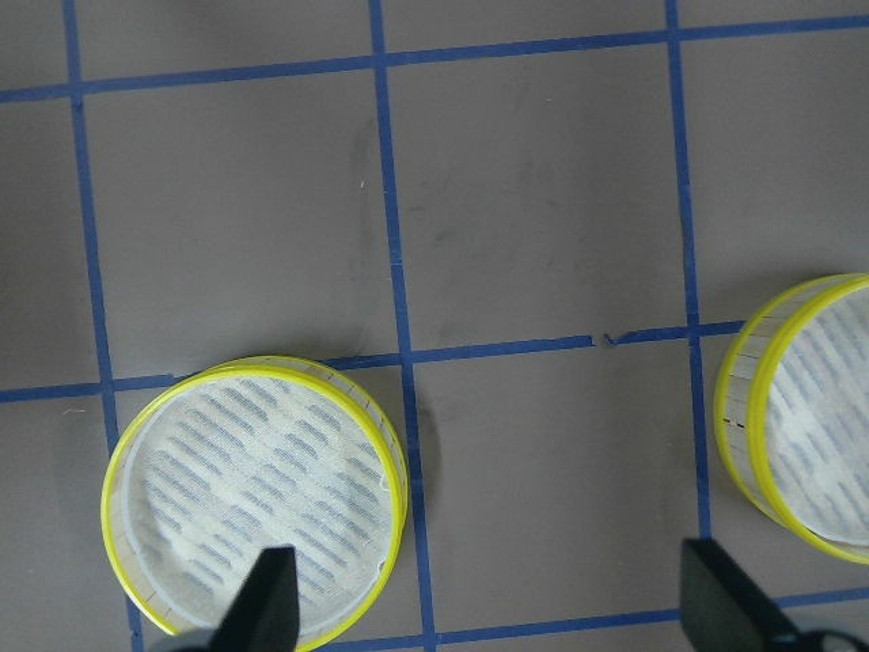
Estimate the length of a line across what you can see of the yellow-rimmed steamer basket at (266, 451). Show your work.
Physical size ≈ 22.1 cm
Edge pixels: (105, 480), (404, 517)
Size in the image = sqrt((404 - 105)^2 + (517 - 480)^2) = 301 px
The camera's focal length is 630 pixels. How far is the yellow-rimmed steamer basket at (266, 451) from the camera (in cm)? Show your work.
Distance = focal length * physical size / size in the image = 630 * 22.1 / 301 = 46.3 cm
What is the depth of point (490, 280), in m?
0.52
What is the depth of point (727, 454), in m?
0.51
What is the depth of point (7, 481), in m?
0.52
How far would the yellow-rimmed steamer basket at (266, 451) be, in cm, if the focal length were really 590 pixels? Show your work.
Distance = focal length * physical size / size in the image = 590 * 22.1 / 301 = 43.3 cm
